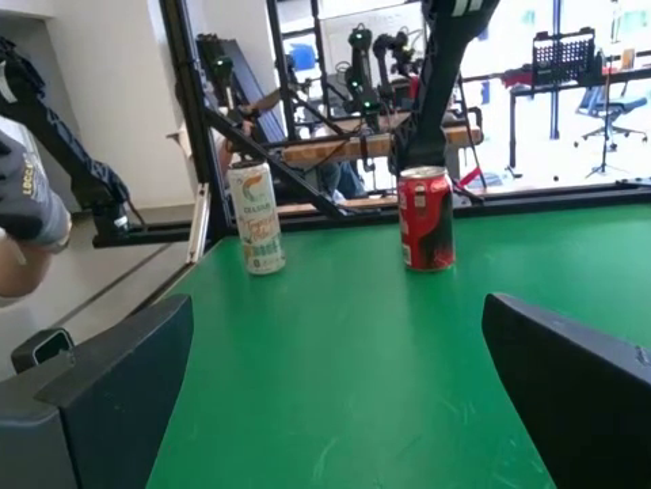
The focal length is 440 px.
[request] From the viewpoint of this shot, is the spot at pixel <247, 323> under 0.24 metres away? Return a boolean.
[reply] False
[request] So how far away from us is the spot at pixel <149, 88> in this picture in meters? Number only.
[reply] 3.905
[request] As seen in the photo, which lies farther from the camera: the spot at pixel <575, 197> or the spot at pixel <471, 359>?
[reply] spot at pixel <575, 197>
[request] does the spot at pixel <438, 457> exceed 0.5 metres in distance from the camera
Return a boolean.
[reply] False
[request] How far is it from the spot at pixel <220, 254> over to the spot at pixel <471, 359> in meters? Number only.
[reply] 0.469
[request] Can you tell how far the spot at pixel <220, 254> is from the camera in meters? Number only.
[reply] 0.739
